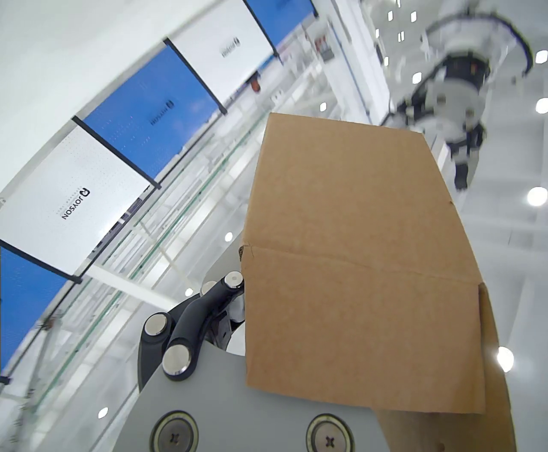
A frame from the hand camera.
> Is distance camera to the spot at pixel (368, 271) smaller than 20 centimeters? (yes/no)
Yes
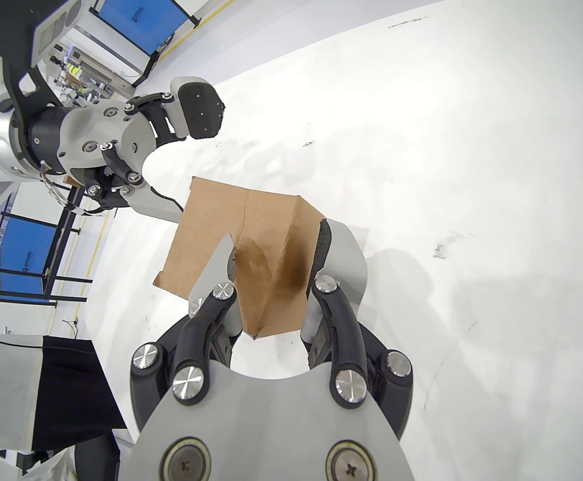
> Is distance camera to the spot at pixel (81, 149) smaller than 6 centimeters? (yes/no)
No
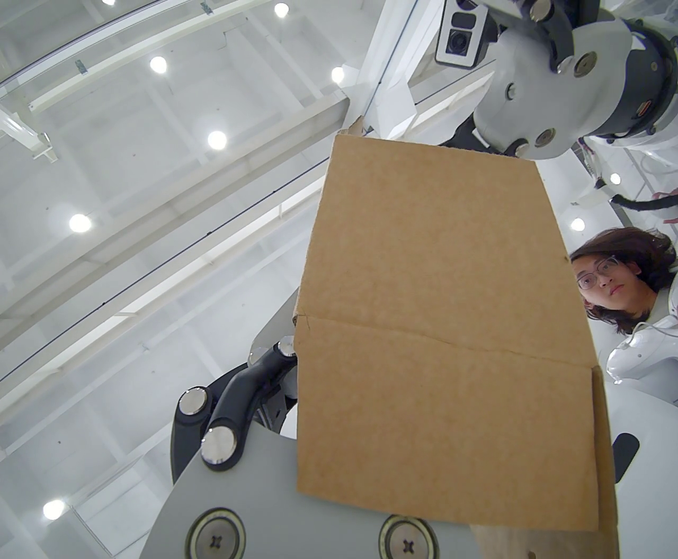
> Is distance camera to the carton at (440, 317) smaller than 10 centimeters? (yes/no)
Yes
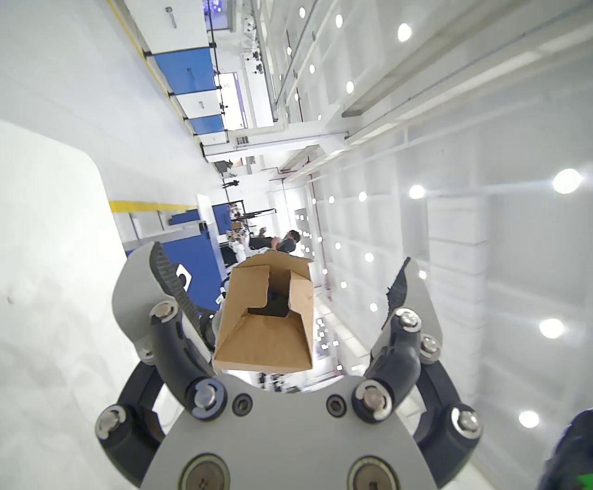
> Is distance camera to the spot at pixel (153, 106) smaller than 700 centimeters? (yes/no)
Yes
